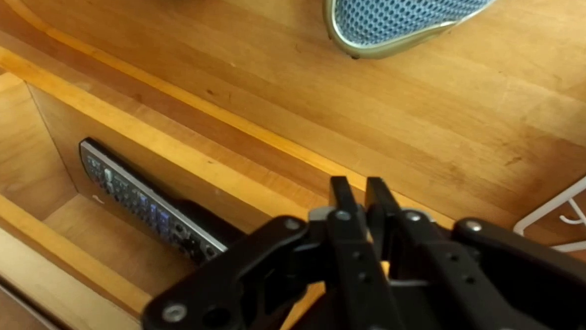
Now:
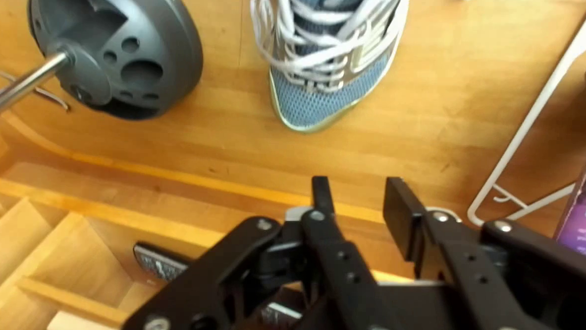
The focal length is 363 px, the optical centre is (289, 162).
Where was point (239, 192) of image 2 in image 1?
[235, 127]
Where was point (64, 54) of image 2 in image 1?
out of view
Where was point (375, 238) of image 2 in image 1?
hidden
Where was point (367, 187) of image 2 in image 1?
[398, 162]
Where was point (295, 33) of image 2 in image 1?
out of view
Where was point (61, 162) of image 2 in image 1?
[32, 34]
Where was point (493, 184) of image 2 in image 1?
[569, 199]
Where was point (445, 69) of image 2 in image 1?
out of view
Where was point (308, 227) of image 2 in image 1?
on the gripper
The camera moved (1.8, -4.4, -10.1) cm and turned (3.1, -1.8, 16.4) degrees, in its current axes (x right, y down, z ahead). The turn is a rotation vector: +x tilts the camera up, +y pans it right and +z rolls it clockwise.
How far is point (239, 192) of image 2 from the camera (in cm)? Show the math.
In image 1: (235, 127)
Lens distortion: small
Without the rotation = (235, 127) rotated by (-3.1, 1.8, -16.4) degrees = (242, 161)
Disparity in y = 161 - 192 = -31 px
Pixels from centre = 161 - 162 = -1 px
Depth = (focal length × move down - pixels from centre × move ahead) / disparity = (363 × (-4.4) - (-1) × (-10.1)) / (-31) = (-1597.2 - 10.1) / (-31) = -1607.3 / (-31) = 51.8 cm
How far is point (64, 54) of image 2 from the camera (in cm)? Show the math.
In image 1: out of view, so can't triangulate
Depth by eye ≈ 32.8 cm
